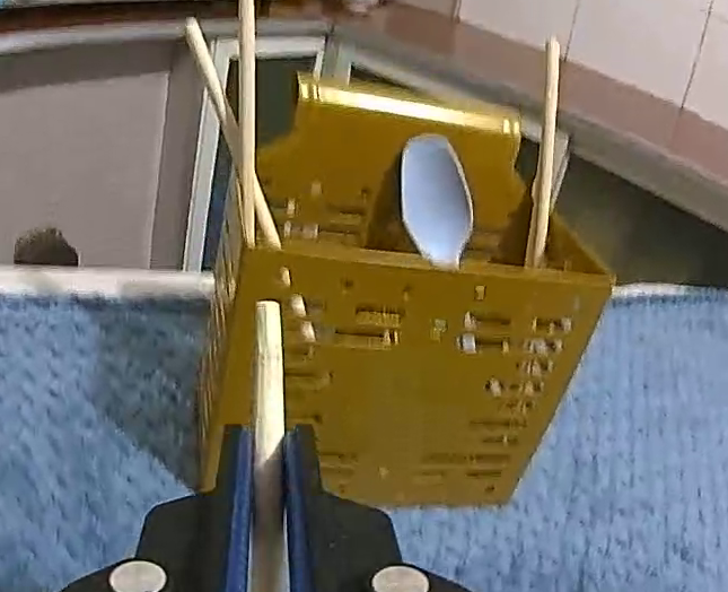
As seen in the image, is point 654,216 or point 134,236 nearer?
point 654,216

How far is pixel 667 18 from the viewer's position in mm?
1470

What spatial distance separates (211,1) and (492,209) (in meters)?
1.07

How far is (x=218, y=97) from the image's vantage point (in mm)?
266

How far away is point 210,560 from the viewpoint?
0.276ft

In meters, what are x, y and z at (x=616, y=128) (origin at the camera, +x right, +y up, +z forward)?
(0.429, 0.273, 1.093)

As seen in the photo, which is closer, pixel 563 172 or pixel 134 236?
pixel 563 172

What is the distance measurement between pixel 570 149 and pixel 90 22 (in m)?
0.81

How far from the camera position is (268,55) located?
1.28m

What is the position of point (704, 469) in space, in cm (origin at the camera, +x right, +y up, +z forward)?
(21.8, -10.8, 39.5)

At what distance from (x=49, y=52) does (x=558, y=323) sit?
97.8 centimetres

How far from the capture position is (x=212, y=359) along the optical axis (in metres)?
0.29

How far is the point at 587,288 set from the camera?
0.27 metres

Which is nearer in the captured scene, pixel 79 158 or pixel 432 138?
pixel 432 138

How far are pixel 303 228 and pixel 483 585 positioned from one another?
179 mm

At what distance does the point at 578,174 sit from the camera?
116.5cm

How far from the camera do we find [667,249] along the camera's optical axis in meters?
1.13

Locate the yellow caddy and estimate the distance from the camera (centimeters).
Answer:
(397,382), 27.4 centimeters
